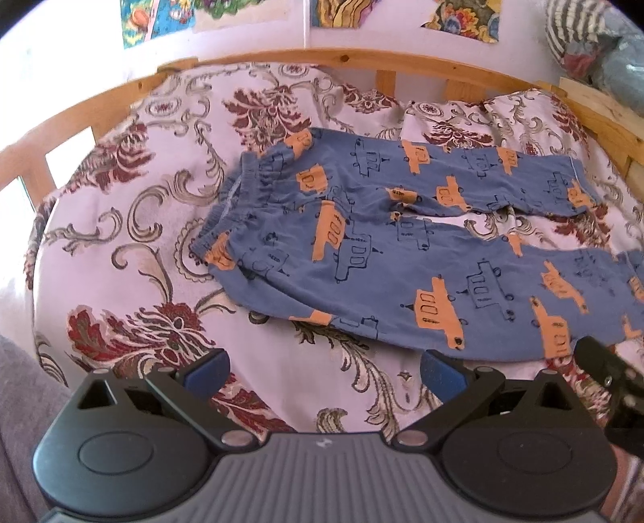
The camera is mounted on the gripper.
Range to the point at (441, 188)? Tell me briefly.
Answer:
Approximately 16.9 inches.
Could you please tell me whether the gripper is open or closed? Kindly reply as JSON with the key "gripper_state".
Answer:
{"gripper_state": "open"}
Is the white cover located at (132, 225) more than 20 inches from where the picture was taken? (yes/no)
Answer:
no
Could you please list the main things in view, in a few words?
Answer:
Patterned trousers, floral fabric, wooden rail, colourful pictures, gripper
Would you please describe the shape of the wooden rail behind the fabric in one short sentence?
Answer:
The wooden rail is curved, like an arc.
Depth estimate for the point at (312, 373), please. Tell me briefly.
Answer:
Somewhere near 8.8 inches.
